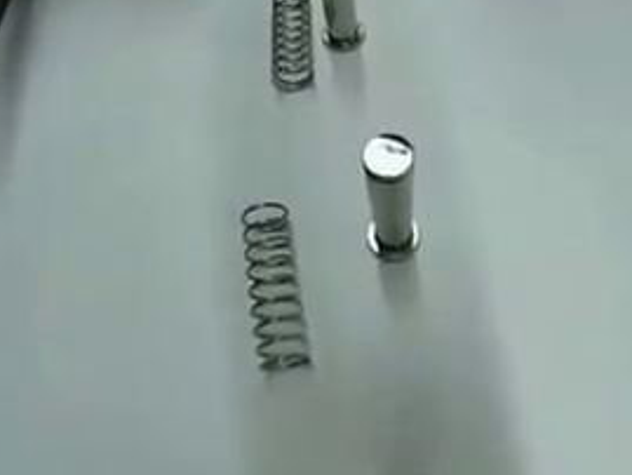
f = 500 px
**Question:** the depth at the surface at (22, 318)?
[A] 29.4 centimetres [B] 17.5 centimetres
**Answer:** [B]

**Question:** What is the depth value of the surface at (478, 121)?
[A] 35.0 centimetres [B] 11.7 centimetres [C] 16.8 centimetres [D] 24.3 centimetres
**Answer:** [C]

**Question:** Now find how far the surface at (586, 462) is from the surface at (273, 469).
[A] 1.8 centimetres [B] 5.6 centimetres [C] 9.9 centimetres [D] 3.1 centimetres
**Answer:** [C]

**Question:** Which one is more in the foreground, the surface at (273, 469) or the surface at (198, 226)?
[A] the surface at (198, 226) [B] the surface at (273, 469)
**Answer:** [B]

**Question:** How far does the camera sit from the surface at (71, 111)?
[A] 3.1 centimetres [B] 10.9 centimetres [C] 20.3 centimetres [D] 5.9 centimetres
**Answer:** [C]

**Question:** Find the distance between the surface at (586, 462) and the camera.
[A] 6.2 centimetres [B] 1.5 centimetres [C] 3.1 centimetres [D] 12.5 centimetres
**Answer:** [D]

